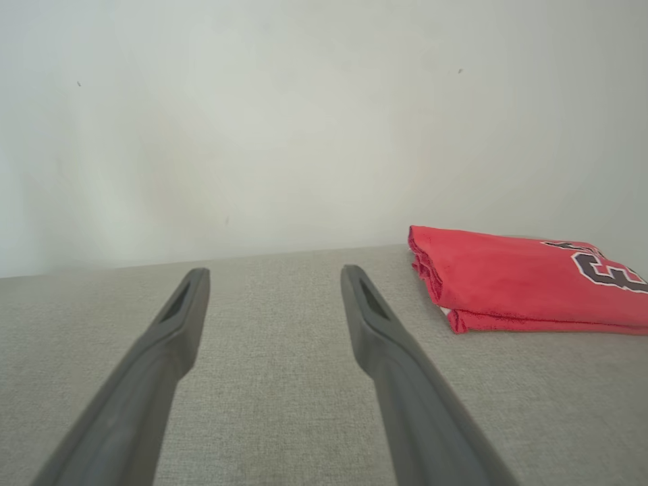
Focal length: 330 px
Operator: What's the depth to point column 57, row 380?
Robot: Around 23.5 centimetres.
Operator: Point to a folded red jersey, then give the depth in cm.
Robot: column 517, row 280, 31.0 centimetres
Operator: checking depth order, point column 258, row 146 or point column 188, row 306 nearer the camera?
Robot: Point column 188, row 306.
